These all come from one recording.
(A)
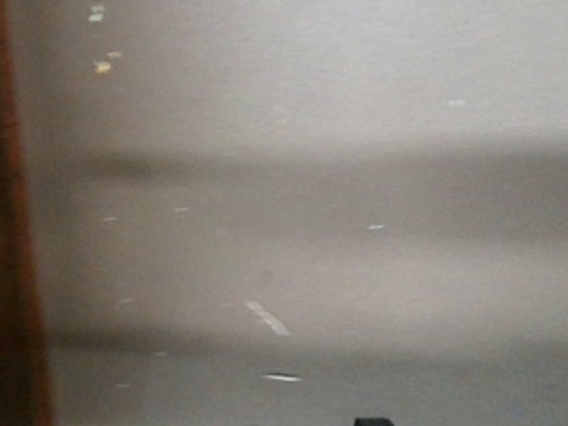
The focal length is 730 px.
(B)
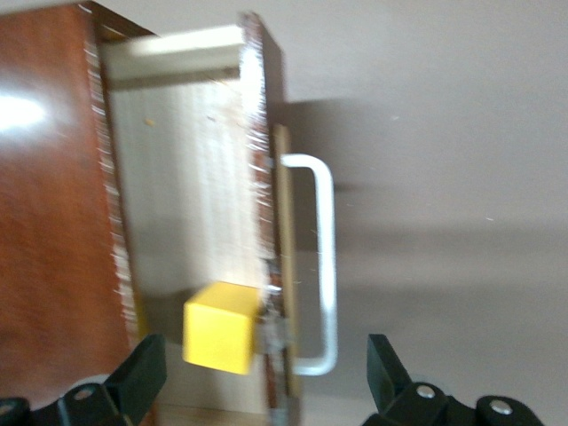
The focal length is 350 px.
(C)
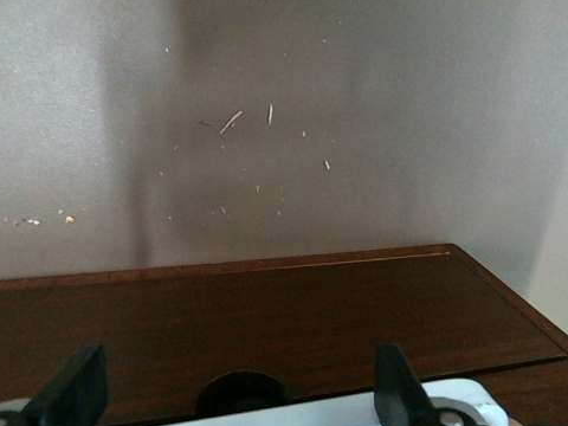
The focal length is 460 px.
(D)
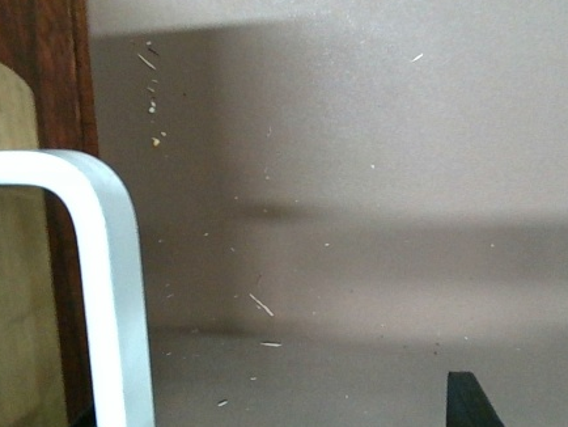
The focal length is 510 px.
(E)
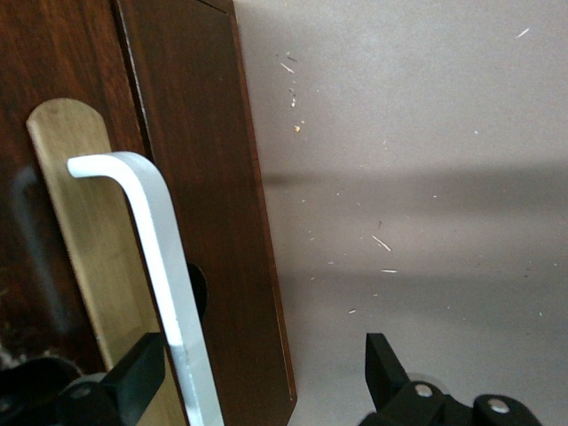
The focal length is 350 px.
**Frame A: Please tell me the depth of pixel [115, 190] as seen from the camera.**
25.5 cm

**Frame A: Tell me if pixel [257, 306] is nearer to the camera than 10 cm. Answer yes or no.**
no

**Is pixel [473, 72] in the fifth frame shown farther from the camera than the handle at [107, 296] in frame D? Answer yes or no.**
yes

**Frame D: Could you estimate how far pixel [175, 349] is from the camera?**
29.9 cm

